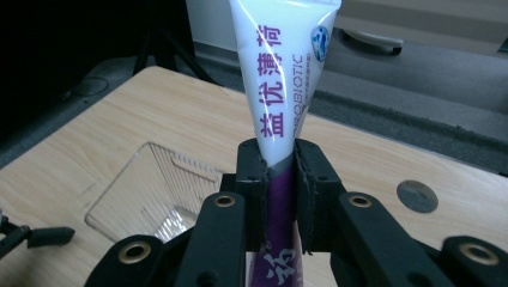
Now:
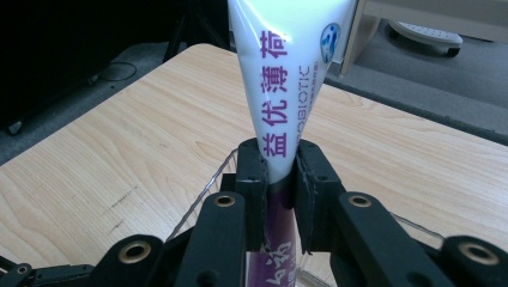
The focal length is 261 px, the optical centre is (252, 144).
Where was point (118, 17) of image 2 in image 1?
[86, 35]
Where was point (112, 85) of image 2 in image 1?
[85, 100]
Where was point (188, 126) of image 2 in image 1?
[139, 133]
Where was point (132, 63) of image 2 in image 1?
[104, 78]
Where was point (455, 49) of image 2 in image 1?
[398, 48]
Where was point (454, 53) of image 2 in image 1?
[398, 51]
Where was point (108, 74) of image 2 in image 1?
[81, 90]
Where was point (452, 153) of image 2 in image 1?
[324, 139]
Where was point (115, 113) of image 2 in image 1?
[83, 127]
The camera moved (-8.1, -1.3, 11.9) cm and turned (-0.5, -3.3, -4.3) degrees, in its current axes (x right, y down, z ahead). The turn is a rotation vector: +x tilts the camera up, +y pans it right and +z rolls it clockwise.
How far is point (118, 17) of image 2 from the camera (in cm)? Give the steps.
In image 1: (86, 35)
Lens distortion: small
Without the rotation = (86, 35) rotated by (0.5, 3.3, 4.3) degrees = (114, 25)
Shift in y = 25 − 17 = 8 px, too small to triangulate
Depth by eye ≈ 131.2 cm
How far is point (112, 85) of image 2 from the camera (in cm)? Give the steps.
In image 1: (85, 100)
Lens distortion: small
Without the rotation = (85, 100) rotated by (0.5, 3.3, 4.3) degrees = (109, 88)
Shift in x = 109 − 112 = -3 px, too small to triangulate
Depth by eye ≈ 141.0 cm
